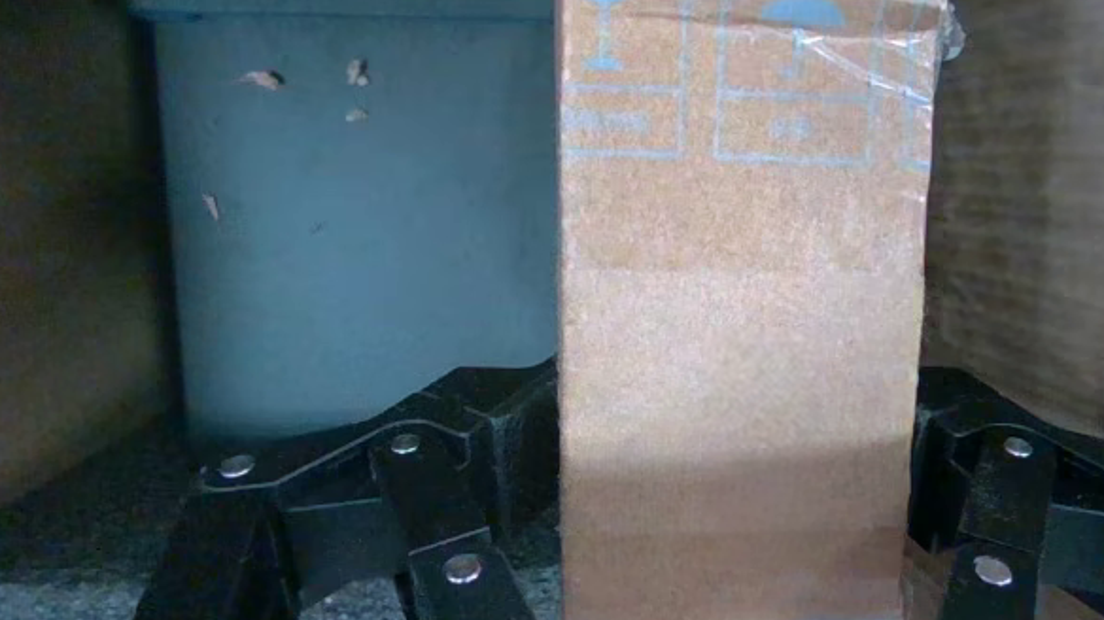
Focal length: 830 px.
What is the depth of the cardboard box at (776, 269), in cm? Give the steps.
Real size: about 5.2 cm
Endpoints: (562, 269), (919, 269)
Size in pixels = 919 - 562 = 357 px
Distance from the camera = focal length * real size / size in pixels = 830 * 5.2 / 357 = 12.1 cm
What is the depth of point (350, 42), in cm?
30.0
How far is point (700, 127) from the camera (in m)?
0.115
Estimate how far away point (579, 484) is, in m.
0.121
